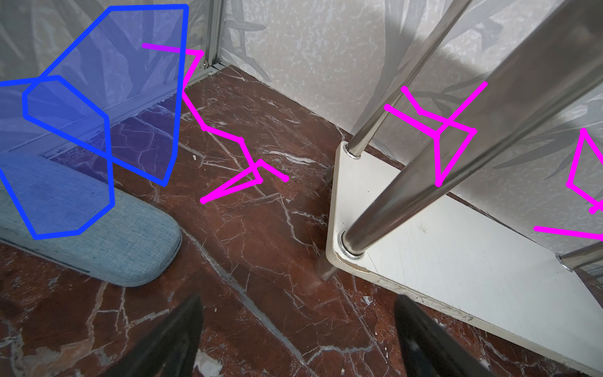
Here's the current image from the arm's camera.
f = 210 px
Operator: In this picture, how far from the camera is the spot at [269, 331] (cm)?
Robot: about 19.8 centimetres
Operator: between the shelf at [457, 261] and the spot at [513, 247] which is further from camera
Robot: the spot at [513, 247]
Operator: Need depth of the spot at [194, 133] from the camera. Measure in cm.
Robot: about 31.4 centimetres
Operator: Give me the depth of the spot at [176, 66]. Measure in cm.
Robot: about 44.5 centimetres
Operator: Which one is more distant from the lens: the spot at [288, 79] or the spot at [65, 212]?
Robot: the spot at [288, 79]
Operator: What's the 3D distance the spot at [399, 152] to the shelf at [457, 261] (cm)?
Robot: about 34.4 centimetres
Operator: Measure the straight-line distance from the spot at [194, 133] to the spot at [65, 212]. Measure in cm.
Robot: about 18.2 centimetres
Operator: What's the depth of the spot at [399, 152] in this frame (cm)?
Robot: about 56.0 centimetres
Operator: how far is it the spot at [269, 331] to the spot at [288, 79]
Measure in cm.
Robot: about 49.2 centimetres
